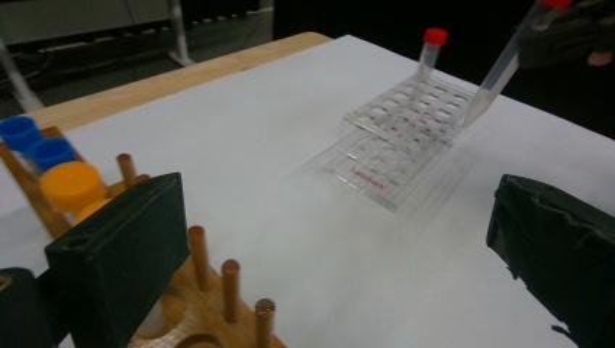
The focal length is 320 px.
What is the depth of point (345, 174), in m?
0.335
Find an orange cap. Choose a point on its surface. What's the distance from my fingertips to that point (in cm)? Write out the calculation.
Where the fingertips would meet: at (334, 195), depth ≈ 11.4 cm
Orange cap: at (73, 187), depth ≈ 12.8 cm
Forward = object depth - fingertip depth = 12.8 - 11.4 = 1.4 cm
Right of the fingertips ≈ -10.6 cm
Down from the fingertips ≈ -0.2 cm
Distance = √(forward² + right² + down²) = √(1.4² + (-10.6)² + (-0.2)²) = 10.7 cm
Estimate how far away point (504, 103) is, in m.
0.503
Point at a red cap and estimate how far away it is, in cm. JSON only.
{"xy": [437, 35], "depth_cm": 32.7}
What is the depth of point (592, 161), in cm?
40.4
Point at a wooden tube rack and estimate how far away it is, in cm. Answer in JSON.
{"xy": [212, 321], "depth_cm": 13.5}
